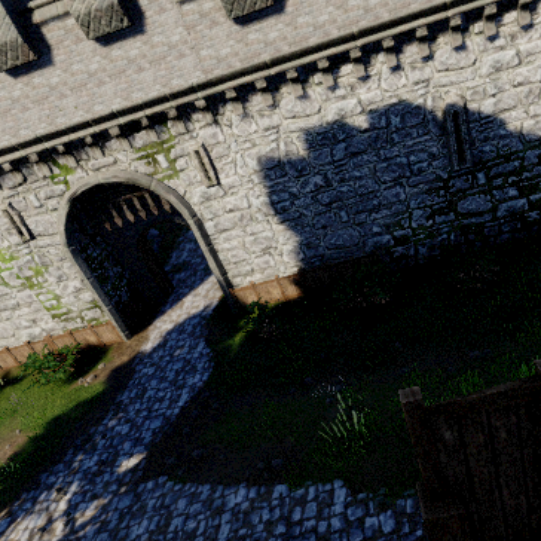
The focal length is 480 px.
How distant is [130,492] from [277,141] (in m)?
11.5

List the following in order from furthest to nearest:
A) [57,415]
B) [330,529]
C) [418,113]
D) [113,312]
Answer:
1. [113,312]
2. [57,415]
3. [418,113]
4. [330,529]

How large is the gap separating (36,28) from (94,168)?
4.27 metres

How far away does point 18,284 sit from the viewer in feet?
66.3

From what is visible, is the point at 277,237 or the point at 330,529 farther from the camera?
the point at 277,237

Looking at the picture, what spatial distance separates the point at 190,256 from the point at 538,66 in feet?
59.3

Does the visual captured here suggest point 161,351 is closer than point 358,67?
No

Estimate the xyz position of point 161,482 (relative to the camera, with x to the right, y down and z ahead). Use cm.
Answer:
(-289, 579, 1316)

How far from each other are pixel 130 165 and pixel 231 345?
23.6 feet

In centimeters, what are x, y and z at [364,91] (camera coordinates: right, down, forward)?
(308, -565, 1512)

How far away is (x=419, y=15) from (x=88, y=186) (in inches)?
473

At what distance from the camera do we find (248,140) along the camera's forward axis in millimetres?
16329

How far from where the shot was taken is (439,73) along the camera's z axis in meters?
14.6

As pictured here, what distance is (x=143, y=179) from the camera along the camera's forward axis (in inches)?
676

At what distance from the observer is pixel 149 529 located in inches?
462

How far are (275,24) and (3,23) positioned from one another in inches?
292

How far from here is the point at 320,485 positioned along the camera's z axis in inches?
394

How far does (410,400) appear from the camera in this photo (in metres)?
3.11

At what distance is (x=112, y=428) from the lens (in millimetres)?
16175

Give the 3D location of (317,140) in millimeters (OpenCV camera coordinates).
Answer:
(1660, -4313, 16064)

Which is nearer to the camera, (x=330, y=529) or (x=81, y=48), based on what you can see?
(x=330, y=529)

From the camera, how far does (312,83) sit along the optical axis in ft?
49.9

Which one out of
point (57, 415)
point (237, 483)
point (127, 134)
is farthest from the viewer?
point (57, 415)
